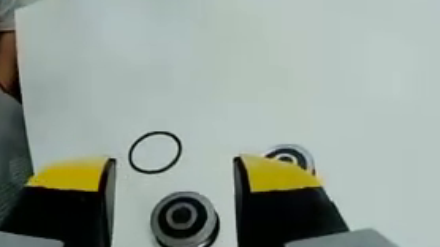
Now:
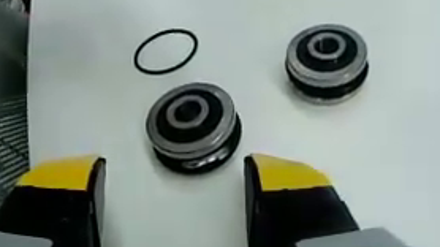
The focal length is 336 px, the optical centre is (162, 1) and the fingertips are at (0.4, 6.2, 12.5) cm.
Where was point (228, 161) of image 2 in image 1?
[213, 244]
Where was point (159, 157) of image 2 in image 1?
[159, 244]
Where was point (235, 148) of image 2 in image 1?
[216, 238]
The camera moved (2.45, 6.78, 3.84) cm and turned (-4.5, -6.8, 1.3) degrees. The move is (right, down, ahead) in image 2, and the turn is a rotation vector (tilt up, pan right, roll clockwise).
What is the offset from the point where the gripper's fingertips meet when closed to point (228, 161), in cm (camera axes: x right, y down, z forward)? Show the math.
Match in image 1: (213, 244)
Lens distortion: too large to triangulate
Depth ~ 13.6 cm
Right of the camera ~ 3.0 cm
Down from the camera ~ 7.2 cm
Offset = (right, down, depth) - fingertips = (3.0, 7.2, 13.6) - (0.4, 6.2, 12.5) = (2.6, 1.0, 1.1) cm
If I closed now, would that point be between the fingertips? maybe
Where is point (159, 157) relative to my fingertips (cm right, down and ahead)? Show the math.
Match in image 1: (159, 244)
Lens distortion: too large to triangulate
Depth ~ 14.3 cm
Right of the camera ~ -0.2 cm
Down from the camera ~ 7.2 cm
Offset = (right, down, depth) - fingertips = (-0.2, 7.2, 14.3) - (0.4, 6.2, 12.5) = (-0.6, 1.0, 1.8) cm
If I closed now, would that point be between the fingertips? no
